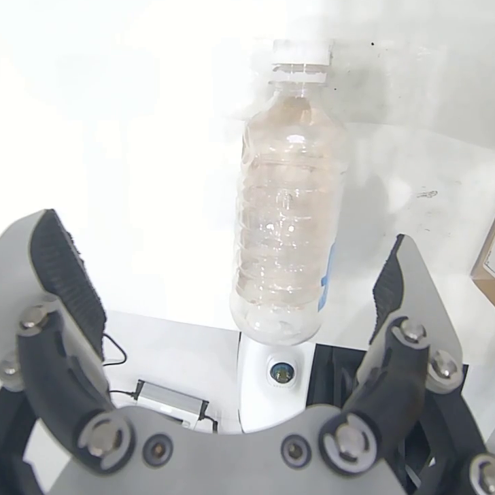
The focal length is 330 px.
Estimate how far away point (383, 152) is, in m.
0.21
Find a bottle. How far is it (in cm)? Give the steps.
Pixel: (289, 213)
Opposite edges: (274, 344), (306, 45)
Size in pixels = √((306 − 274)² + (344 − 45)²) = 301 px
Physical size ≈ 17.2 cm
Distance from the camera = focal length × physical size / size in pixels = 330 × 17.2 / 301 = 18.9 cm
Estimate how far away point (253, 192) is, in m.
0.19
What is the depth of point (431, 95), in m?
0.19
